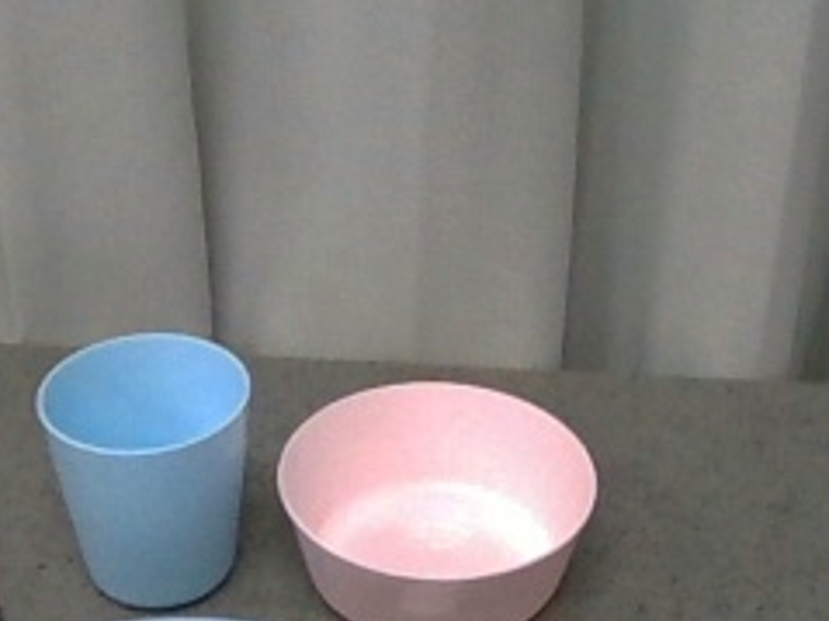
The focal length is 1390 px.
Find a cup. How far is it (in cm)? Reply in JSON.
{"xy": [143, 411], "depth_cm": 54.2}
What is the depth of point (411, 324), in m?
0.67
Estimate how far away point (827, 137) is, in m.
0.63
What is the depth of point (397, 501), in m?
0.57
